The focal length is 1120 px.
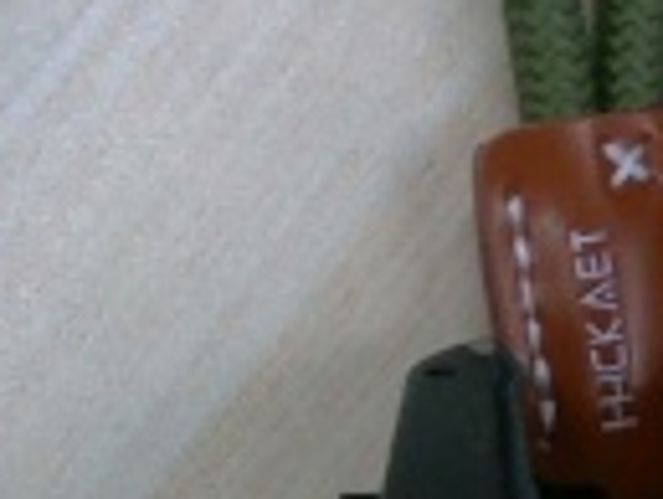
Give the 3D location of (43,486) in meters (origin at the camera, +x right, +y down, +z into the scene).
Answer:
(-0.026, 0.022, 0.109)

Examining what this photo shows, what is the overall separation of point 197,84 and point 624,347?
1.95 inches

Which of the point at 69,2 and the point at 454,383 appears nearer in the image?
the point at 454,383

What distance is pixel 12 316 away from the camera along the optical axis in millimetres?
110

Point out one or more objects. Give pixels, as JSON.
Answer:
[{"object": "orange-brown leather band", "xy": [603, 300]}]

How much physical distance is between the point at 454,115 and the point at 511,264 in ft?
0.094

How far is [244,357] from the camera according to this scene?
109mm

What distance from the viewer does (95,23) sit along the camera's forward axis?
11.1 cm

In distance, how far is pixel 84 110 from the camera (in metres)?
0.111

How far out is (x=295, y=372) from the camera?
0.357 feet

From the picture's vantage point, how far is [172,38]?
4.37 inches

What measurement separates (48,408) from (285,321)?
0.023m

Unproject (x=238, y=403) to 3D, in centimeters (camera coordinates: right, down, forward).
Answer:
(-0.8, 1.5, 10.9)

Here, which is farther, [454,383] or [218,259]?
[218,259]

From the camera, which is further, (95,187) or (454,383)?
(95,187)

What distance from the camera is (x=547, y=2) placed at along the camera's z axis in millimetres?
103

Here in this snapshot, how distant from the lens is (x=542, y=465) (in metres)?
0.085
